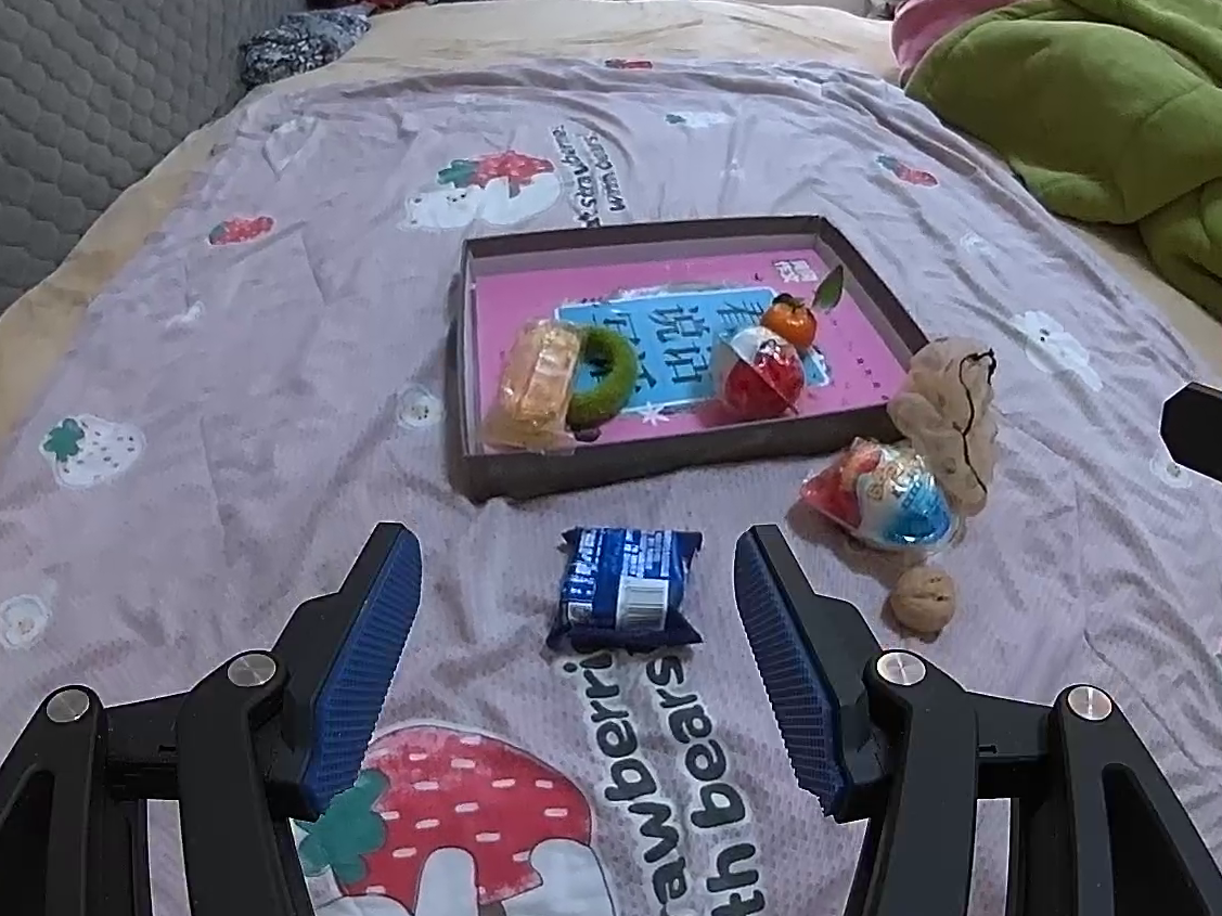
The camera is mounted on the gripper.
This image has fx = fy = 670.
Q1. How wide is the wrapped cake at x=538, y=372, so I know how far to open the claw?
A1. about 4.0 cm

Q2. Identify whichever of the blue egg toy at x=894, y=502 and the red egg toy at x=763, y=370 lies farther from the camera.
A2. the red egg toy

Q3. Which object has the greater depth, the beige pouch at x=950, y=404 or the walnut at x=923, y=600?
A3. the beige pouch

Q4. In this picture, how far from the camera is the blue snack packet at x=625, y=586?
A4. about 28.6 cm

